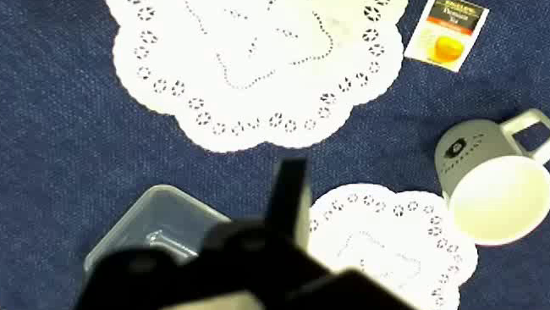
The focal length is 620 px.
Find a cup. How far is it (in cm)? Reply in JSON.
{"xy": [497, 184], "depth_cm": 54.9}
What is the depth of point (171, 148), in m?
0.576
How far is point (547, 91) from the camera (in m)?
0.599
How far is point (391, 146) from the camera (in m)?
0.603
